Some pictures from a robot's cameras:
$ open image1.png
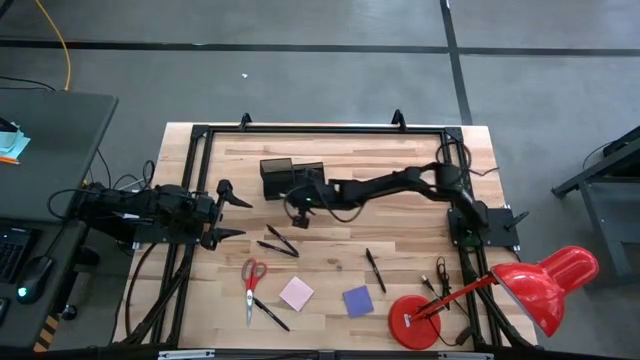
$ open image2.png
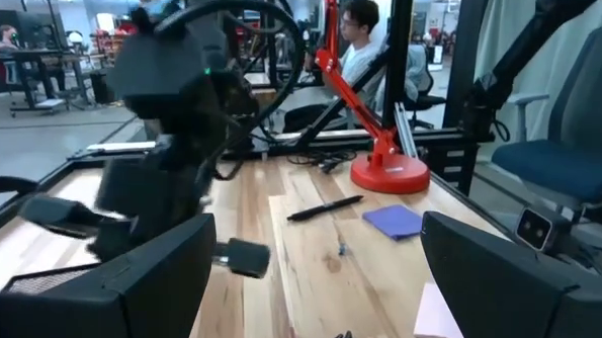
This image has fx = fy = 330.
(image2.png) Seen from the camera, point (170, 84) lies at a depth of 21.0 centimeters.
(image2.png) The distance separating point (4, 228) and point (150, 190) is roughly 43.3 centimeters.
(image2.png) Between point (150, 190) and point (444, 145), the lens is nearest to point (150, 190).
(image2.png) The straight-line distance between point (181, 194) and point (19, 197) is 50.1 centimeters.
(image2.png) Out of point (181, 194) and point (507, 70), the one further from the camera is point (507, 70).
